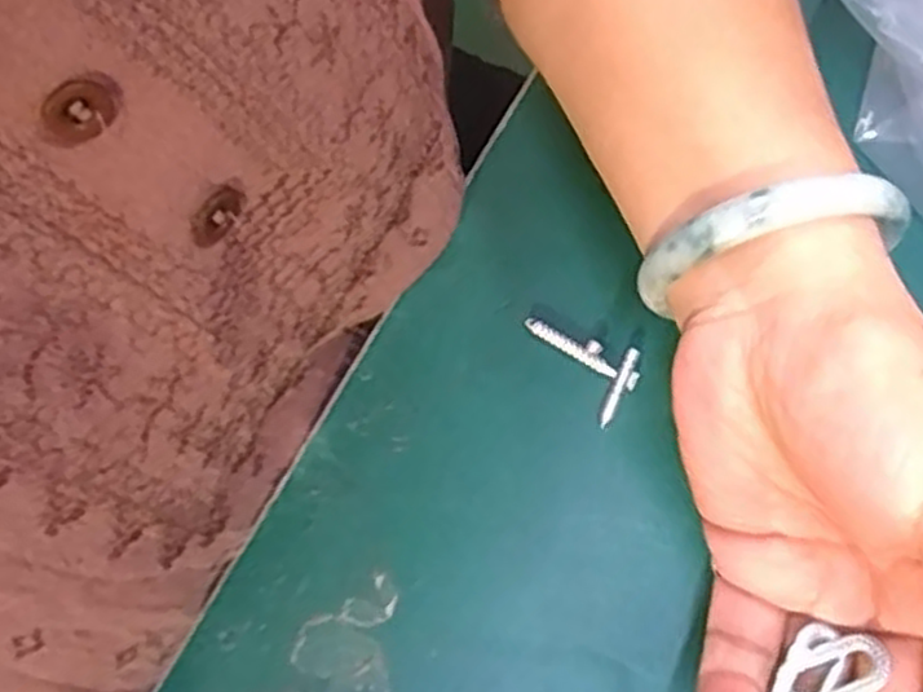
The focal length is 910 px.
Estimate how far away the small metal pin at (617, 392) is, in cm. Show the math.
Opposite edges: (639, 350), (600, 428)
Actual size ≈ 2.6 cm
Size in the image = sqrt((639 - 600)^2 + (428 - 350)^2) = 87 px
Depth = focal length * actual size / size in the image = 910 * 2.6 / 87 = 27.2 cm
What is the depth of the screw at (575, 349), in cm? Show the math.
Opposite edges: (525, 318), (617, 371)
Actual size ≈ 3.2 cm
Size in the image = sqrt((617 - 525)^2 + (371 - 318)^2) = 106 px
Depth = focal length * actual size / size in the image = 910 * 3.2 / 106 = 27.5 cm
